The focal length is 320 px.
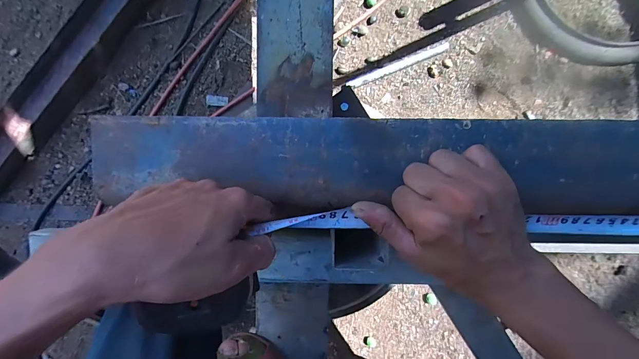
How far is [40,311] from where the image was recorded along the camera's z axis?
0.14 metres

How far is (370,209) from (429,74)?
2.536 feet

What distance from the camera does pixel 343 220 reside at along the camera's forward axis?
26.5 centimetres

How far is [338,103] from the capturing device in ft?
1.54

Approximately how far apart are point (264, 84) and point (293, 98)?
0.04m

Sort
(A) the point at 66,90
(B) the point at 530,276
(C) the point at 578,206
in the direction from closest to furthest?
(B) the point at 530,276, (C) the point at 578,206, (A) the point at 66,90

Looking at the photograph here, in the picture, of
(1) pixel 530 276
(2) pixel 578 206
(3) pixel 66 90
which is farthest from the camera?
(3) pixel 66 90

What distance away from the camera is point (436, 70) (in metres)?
0.89

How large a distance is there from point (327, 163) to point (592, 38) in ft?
3.43

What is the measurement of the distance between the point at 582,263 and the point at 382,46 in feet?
2.79

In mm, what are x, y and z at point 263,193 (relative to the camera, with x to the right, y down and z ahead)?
(-47, 12, 270)

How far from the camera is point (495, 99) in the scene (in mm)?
906

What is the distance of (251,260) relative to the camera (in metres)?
0.21

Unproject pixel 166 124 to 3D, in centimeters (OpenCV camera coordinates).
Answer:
(-12.9, -4.6, 26.8)

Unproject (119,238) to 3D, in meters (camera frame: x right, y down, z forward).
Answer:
(-0.103, 0.030, 0.164)

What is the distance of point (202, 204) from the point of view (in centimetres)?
20.5

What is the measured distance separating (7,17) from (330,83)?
1.06m

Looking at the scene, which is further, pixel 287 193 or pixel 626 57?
pixel 626 57

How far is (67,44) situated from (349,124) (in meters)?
0.96

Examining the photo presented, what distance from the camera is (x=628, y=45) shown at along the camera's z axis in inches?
34.44

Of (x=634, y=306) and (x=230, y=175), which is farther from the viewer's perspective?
(x=634, y=306)

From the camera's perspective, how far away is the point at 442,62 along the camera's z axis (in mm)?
894

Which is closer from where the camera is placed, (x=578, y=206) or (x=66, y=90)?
(x=578, y=206)
